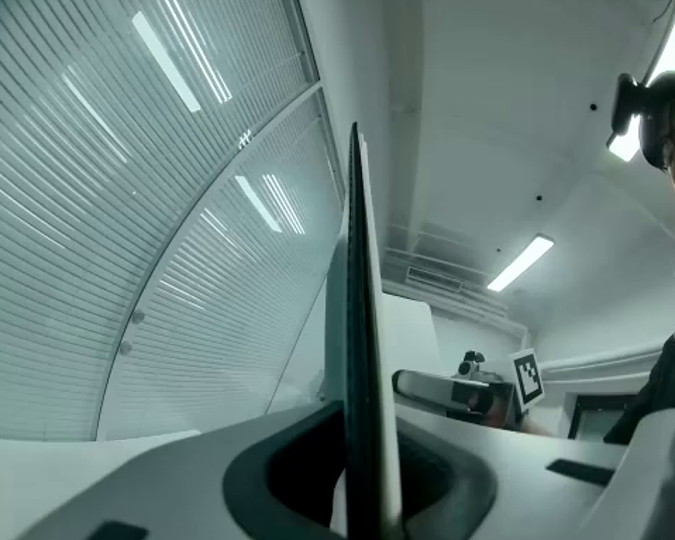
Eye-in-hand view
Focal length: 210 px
The camera sees the surface at x=303, y=165 at a depth of 46.9 in.
The distance from the camera to the surface at x=251, y=303 is 42.8 in.
In camera coordinates, the surface at x=233, y=262 has a depth of 35.8 in.
In the real scene, the surface at x=265, y=219 and the surface at x=233, y=262 are separated by 10.8 in, point to point.
The picture puts the surface at x=214, y=379 at a depth of 35.6 in.
